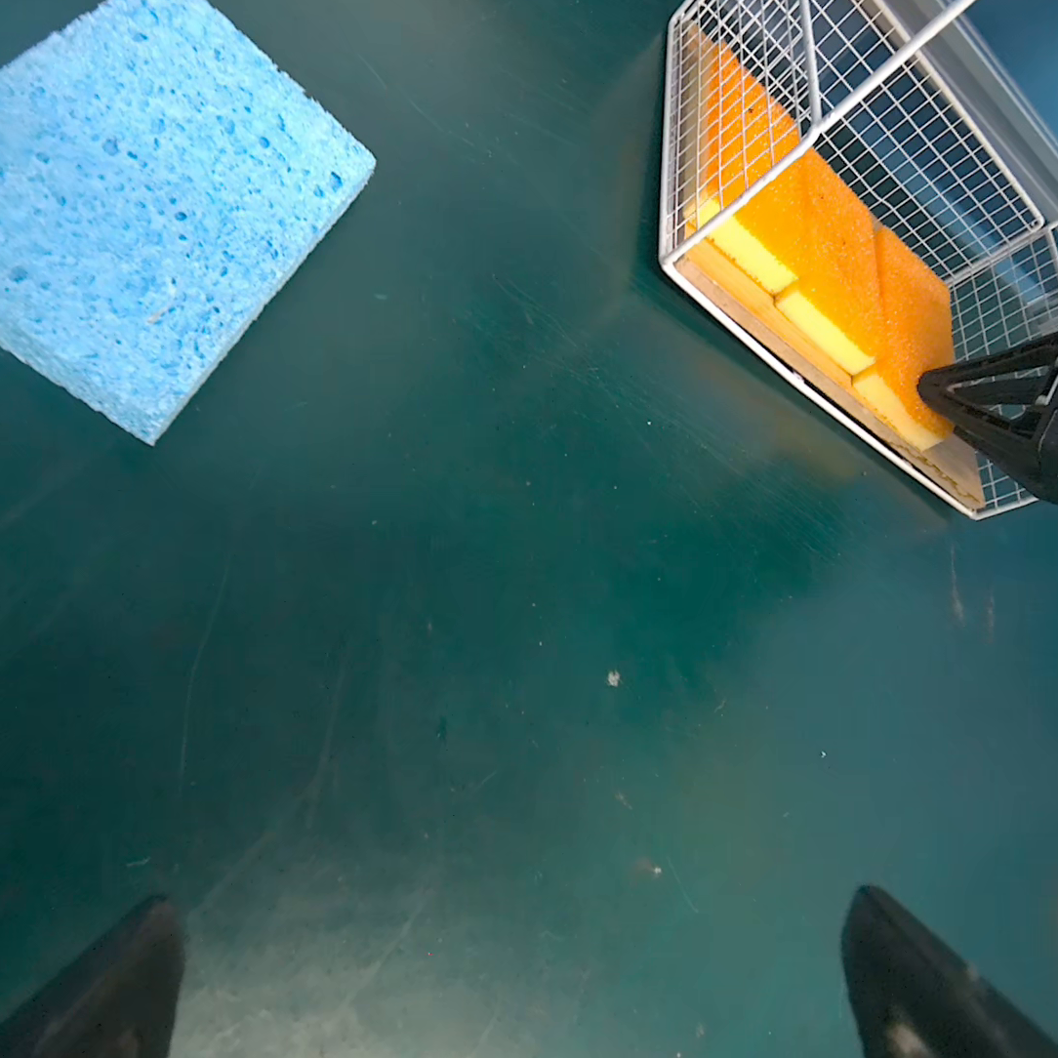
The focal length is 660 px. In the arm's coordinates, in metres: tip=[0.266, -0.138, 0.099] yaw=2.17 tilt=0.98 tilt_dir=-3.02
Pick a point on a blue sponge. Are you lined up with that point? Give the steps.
Blue sponge: at (112, 198)
Going straight down, the gripper lands at: (316, 839)
Offset right in the picture ≈ -0.071 m
Offset up in the picture ≈ 0.141 m
Picture right, in the arm's axes = (cos(yaw), sin(yaw)) = (cos(2.17), sin(2.17)) = (-0.564, 0.826)
Picture up, in the arm's axes = (-sin(yaw), cos(yaw)) = (-0.826, -0.564)
Move = offset right * picture right + offset up * picture up = -0.071 * (-0.564, 0.826) + 0.141 * (-0.826, -0.564) = (-0.076, -0.138) m
Goal = tip + move = (0.266, -0.138) + (-0.076, -0.138) = (0.190, -0.276) m
Distance to move = sqrt((-0.076)^2 + (-0.138)^2) = 0.158 m
Lined up (within 0.02 m)? 0.158 >= 0.02, so no
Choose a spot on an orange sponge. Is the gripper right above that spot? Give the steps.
Orange sponge: at (913, 296)
Going straight down, the gripper lands at: (316, 839)
Offset right in the picture ≈ 0.317 m
Offset up in the picture ≈ 0.262 m
Picture right, in the arm's axes = (cos(yaw), sin(yaw)) = (cos(2.17), sin(2.17)) = (-0.564, 0.826)
Picture up, in the arm's axes = (-sin(yaw), cos(yaw)) = (-0.826, -0.564)
Move = offset right * picture right + offset up * picture up = 0.317 * (-0.564, 0.826) + 0.262 * (-0.826, -0.564) = (-0.395, 0.114) m
Goal = tip + move = (0.266, -0.138) + (-0.395, 0.114) = (-0.129, -0.024) m
Distance to move = sqrt((-0.395)^2 + 0.114^2) = 0.411 m
Lined up (within 0.02 m)? 0.411 >= 0.02, so no
